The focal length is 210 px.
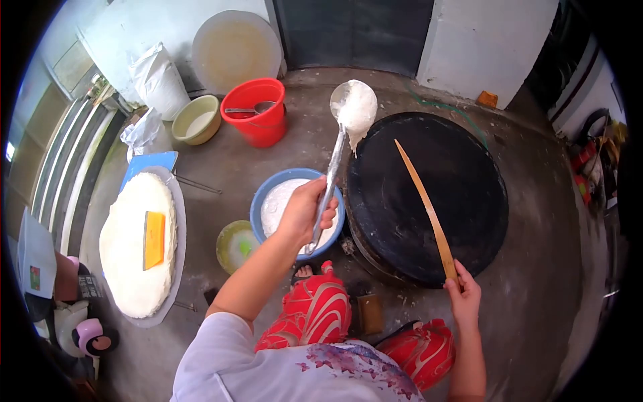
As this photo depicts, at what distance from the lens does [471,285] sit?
279mm

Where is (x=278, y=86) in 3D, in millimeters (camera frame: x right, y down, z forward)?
(-194, -479, 859)

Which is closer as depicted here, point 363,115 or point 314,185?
point 314,185

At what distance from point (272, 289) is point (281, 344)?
0.173 meters

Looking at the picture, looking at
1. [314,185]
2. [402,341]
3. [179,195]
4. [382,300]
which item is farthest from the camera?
[382,300]

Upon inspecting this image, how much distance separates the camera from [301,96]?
116.2 cm

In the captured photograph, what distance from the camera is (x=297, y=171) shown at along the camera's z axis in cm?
79.7

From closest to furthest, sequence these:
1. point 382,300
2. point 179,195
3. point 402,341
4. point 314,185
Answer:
point 314,185, point 402,341, point 179,195, point 382,300

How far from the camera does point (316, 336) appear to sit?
13.05 inches

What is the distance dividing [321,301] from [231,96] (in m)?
0.904

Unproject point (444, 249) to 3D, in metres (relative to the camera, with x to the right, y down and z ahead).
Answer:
(0.250, 0.120, 0.350)

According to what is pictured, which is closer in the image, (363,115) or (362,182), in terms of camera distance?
(363,115)

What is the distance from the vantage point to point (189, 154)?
105.2 centimetres

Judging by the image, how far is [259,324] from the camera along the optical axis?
2.237ft

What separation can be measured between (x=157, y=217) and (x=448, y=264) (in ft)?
2.437

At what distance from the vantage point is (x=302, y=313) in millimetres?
347

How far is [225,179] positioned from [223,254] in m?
0.392

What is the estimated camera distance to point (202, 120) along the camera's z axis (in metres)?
0.992

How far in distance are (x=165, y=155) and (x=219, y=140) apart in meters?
0.483

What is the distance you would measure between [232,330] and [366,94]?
18.67 inches

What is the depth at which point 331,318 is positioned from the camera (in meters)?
0.338

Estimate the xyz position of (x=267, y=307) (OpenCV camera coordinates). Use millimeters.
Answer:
(-207, 461, 696)
